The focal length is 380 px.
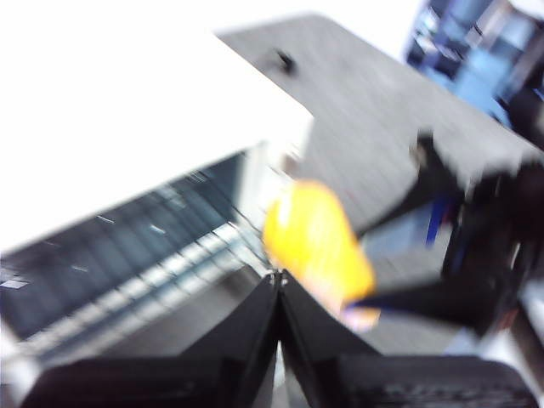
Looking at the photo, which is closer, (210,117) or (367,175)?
(210,117)

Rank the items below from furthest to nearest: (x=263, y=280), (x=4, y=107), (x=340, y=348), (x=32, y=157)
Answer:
(x=4, y=107) > (x=32, y=157) > (x=263, y=280) > (x=340, y=348)

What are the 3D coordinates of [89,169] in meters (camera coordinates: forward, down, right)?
(0.311, -0.028, -0.152)

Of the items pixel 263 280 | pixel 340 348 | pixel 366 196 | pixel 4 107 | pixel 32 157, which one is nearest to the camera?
pixel 340 348

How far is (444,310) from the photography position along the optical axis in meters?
0.21

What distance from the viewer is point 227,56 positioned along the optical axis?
460 millimetres

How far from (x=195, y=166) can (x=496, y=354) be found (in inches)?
17.13

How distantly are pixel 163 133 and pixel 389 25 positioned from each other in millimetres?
1249

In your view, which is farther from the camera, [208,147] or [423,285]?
[208,147]

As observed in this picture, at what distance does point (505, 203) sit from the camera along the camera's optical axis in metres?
0.24

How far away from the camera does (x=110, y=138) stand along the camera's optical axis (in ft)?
1.11

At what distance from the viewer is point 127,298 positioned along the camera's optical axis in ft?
1.33

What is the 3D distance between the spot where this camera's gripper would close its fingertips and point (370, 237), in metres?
0.16

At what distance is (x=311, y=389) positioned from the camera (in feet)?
0.24

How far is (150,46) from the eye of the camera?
1.464 feet

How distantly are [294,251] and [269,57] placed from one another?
2.402 ft

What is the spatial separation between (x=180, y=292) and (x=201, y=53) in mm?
285

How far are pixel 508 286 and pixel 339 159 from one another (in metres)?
0.49

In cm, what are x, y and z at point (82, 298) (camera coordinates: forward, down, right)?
(39.9, 9.7, -20.2)

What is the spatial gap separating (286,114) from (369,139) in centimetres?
37.4

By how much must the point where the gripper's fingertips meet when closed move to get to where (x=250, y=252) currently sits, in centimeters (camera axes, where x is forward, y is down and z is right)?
(40.1, 3.5, -3.9)

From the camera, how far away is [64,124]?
0.34m

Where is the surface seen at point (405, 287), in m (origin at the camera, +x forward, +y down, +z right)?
(0.221, 0.048, 0.073)

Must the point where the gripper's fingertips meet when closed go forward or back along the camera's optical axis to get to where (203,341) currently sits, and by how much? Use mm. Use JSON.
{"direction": "back", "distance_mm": 38}

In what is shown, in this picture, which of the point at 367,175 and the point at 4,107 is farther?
the point at 367,175

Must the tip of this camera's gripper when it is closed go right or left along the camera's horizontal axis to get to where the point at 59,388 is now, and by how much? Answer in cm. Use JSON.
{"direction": "left", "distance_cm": 3.1}

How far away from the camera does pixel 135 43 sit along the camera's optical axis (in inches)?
17.49
